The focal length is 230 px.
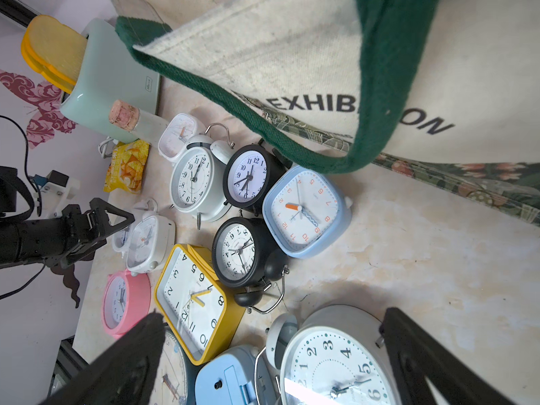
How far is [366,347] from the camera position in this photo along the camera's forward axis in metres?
0.190

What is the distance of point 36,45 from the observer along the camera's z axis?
414 millimetres

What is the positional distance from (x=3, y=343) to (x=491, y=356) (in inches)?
35.20

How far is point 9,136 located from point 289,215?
71.4 cm

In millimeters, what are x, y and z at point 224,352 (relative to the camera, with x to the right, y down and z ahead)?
(-57, 175, 293)

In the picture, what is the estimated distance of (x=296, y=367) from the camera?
8.74 inches

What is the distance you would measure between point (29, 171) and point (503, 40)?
2.768 ft

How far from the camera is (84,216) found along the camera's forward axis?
39.0 cm

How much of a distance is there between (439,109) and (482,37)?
0.035 m

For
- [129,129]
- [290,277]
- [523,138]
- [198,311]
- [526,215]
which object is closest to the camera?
[523,138]

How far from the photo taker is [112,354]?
73 millimetres

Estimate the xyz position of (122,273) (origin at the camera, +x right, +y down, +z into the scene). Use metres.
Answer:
(-0.290, 0.129, 0.454)

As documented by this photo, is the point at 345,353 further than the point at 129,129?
No

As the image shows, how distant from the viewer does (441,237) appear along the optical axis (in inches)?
8.47

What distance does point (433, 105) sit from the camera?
0.338 feet

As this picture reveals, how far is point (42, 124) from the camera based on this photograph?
0.591 m

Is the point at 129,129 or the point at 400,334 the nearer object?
the point at 400,334
